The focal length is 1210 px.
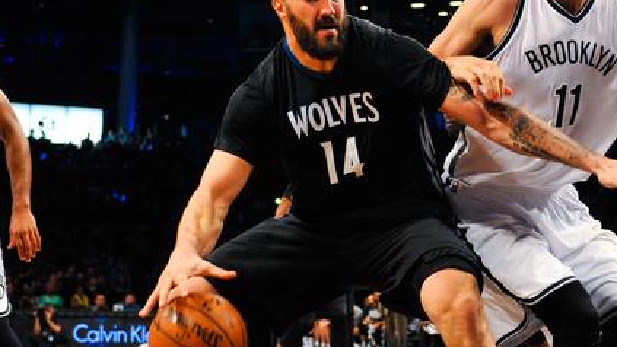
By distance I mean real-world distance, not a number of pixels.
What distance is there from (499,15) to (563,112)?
0.49 m

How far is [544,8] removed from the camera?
508 centimetres

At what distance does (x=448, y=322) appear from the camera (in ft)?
14.4

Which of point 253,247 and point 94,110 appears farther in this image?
point 94,110

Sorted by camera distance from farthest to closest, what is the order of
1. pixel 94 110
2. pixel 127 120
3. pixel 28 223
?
pixel 94 110 > pixel 127 120 > pixel 28 223

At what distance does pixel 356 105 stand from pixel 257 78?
0.46 meters

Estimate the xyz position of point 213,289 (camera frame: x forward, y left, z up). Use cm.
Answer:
(465, 36, -45)

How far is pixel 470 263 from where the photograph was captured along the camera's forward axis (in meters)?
4.59

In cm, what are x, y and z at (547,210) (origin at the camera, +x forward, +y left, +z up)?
(527, -104, -16)

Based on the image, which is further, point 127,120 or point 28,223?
point 127,120

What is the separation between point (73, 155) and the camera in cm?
2829

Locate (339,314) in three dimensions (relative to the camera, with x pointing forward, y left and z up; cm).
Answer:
(961, -24, -112)

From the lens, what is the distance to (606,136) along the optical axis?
17.2 feet

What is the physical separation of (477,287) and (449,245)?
0.64 feet

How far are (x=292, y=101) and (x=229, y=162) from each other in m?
0.36

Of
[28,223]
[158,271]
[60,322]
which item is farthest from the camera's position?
[158,271]

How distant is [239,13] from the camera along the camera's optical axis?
115ft

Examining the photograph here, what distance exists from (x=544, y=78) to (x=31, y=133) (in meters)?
27.0

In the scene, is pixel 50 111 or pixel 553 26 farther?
pixel 50 111

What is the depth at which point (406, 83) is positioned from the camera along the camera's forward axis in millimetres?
4760

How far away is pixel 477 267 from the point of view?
182 inches

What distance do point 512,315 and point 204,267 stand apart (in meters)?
1.56

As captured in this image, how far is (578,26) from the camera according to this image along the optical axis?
16.5ft
